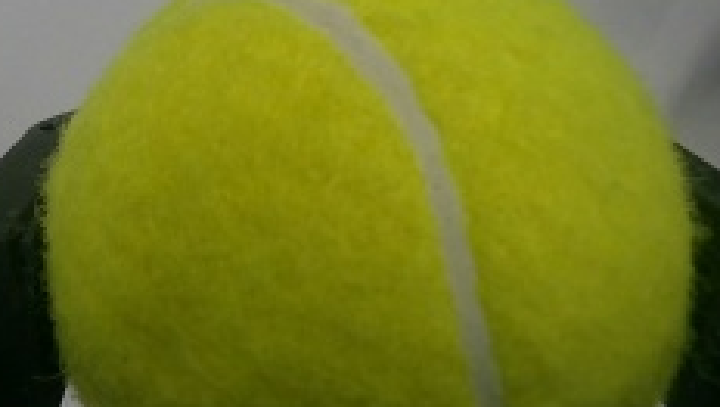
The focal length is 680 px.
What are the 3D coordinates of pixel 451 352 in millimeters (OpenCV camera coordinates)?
(5, 9, 43)

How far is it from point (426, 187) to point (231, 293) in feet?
0.045

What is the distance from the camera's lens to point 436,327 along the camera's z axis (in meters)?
0.043

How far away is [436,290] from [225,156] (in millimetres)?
15

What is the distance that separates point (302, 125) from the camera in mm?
41

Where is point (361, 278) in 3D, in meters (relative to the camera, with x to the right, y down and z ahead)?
(0.000, 0.004, 0.042)

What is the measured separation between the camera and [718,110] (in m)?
0.307

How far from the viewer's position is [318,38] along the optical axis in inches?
1.70

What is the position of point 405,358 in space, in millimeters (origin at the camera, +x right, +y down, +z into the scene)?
(3, 9, 43)

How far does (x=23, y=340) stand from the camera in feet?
0.227

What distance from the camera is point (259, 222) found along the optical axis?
41 millimetres

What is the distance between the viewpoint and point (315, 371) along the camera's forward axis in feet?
0.140

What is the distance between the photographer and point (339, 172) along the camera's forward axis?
4.1 centimetres

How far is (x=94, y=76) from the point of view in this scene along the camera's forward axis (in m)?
0.213
